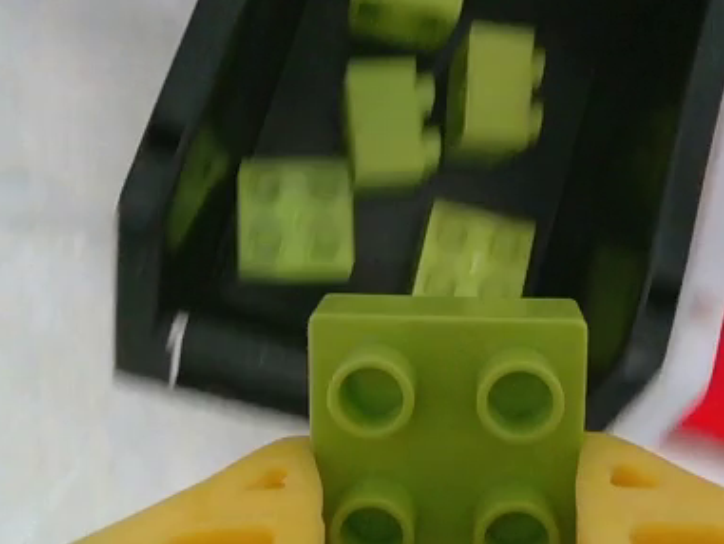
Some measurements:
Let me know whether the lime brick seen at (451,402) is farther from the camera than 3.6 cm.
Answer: Yes.
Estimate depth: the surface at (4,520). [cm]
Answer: 22.7 cm.
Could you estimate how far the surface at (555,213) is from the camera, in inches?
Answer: 9.3 in.
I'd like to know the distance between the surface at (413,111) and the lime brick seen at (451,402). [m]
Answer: 0.134 m.
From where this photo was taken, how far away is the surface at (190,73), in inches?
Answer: 6.2 in.
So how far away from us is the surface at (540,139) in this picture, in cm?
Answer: 23.7 cm.
